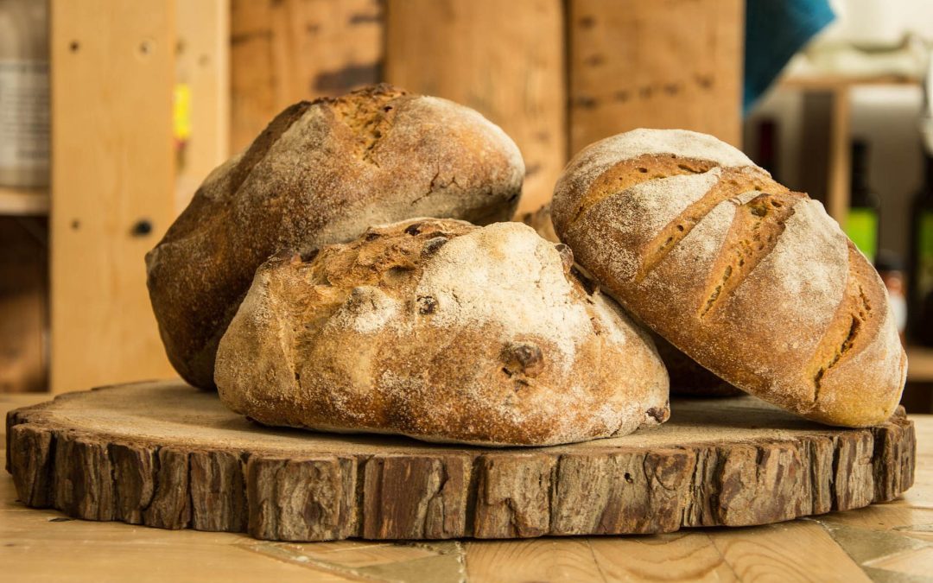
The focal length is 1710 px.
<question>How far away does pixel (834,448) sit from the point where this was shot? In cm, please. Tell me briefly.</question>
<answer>About 88.2cm from the camera.</answer>
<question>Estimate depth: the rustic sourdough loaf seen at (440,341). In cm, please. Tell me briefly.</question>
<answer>I'd say 84.9cm.</answer>
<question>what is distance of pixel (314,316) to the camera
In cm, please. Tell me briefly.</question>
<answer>That's 89.1cm.</answer>
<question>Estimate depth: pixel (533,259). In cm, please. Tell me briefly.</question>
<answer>Around 88.6cm.</answer>
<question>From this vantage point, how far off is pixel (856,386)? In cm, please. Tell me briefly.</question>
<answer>About 88.8cm from the camera.</answer>
